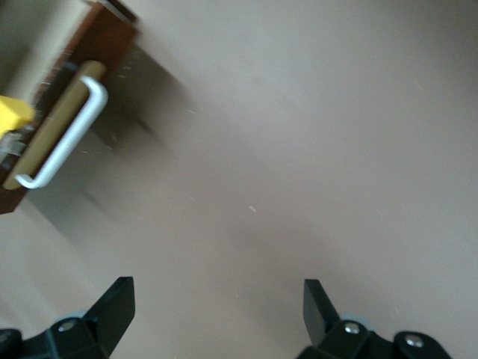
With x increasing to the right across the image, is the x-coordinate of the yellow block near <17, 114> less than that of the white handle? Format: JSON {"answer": "yes"}
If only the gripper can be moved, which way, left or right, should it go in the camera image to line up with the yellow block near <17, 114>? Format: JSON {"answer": "left"}
